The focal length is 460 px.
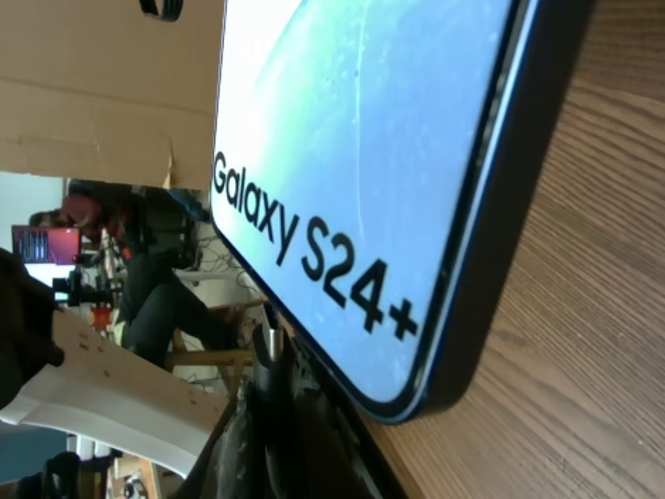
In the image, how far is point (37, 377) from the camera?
24.4 cm

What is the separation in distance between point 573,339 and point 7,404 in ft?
1.11

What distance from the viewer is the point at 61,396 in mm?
258

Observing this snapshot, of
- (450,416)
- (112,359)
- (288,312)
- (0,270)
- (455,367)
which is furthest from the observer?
(450,416)

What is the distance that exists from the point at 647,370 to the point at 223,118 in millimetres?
280

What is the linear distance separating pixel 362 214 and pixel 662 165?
0.930 feet

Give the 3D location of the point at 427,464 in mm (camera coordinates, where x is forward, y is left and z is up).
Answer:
(409, -81, -187)

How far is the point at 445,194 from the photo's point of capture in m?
0.04

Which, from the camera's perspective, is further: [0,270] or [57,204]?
[57,204]

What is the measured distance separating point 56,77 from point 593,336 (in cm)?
77.3

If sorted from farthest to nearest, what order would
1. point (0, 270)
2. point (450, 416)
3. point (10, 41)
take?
point (10, 41)
point (450, 416)
point (0, 270)

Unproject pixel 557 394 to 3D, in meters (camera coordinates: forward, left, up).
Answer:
(0.313, -0.145, -0.094)

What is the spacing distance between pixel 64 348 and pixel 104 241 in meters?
3.50

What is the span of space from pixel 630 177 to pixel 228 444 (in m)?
0.29

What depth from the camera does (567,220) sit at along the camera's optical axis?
31.1 cm

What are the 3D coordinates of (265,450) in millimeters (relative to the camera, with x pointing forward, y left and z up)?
(72, 11, -32)

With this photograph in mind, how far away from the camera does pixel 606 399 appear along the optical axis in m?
0.29

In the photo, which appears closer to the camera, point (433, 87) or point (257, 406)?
point (433, 87)

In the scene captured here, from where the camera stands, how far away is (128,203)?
139.84 inches

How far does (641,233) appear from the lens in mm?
276

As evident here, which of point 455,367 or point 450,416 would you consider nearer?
point 455,367

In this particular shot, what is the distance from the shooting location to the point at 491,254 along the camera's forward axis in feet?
0.13

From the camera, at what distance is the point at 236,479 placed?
6.0cm
